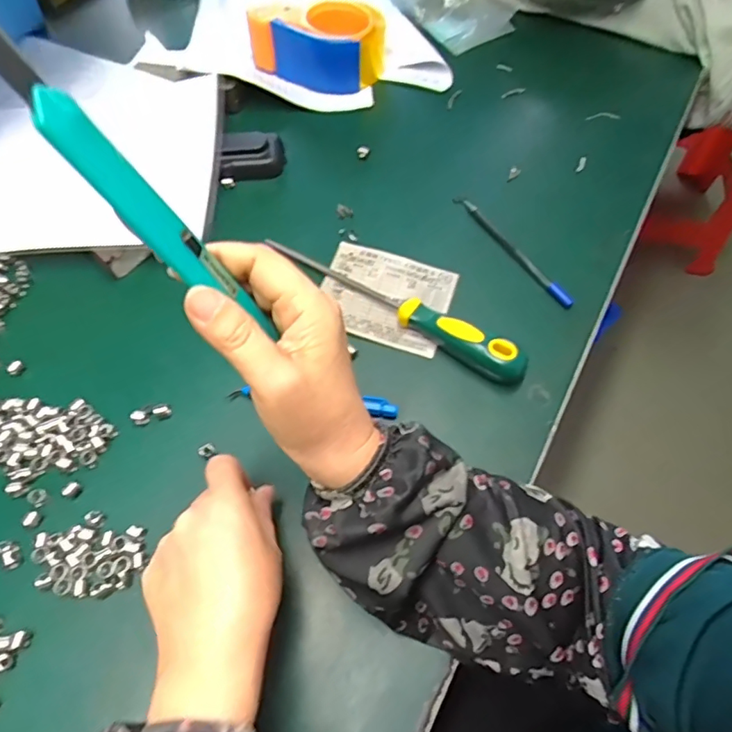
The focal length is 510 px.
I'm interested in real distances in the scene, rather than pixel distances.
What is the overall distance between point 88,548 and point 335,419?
218 mm

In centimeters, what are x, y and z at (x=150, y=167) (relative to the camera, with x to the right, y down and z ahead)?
(-21.5, -19.8, 50.7)

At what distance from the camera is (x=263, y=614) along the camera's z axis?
24.9 centimetres

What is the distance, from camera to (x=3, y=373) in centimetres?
40.7

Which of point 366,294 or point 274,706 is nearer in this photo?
point 274,706

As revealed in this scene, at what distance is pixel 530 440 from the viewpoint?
1.238ft

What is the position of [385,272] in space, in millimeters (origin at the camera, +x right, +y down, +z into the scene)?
(17, -82, 449)

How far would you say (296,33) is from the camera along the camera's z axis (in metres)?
0.557

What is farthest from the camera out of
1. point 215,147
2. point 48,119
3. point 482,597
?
point 215,147

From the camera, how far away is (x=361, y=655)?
30.7cm

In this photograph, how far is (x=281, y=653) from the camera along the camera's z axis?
12.46 inches

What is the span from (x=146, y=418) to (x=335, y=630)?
203 millimetres

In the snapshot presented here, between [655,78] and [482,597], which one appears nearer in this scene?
[482,597]

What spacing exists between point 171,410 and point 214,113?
315 millimetres

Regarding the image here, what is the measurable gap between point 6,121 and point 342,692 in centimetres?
65.9

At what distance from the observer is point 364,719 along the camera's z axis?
293 mm

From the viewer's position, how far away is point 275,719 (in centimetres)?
30.1

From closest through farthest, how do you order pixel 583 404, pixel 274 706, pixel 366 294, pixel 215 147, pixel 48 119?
pixel 48 119
pixel 274 706
pixel 366 294
pixel 215 147
pixel 583 404

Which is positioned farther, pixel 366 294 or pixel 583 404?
pixel 583 404

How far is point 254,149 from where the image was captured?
1.682ft

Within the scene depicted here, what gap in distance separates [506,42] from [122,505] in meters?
0.679

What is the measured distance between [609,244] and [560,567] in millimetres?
339

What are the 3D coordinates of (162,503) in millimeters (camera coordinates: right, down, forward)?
(-141, 96, 354)
